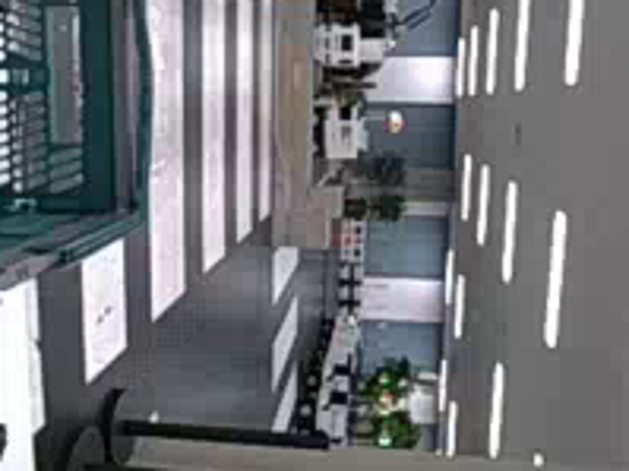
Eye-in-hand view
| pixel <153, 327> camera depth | 3.233 meters |
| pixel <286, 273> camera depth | 7.764 meters |
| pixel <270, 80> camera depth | 6.110 meters |
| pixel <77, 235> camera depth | 0.370 meters |
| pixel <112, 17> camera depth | 0.423 meters |
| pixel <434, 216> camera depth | 13.543 meters |
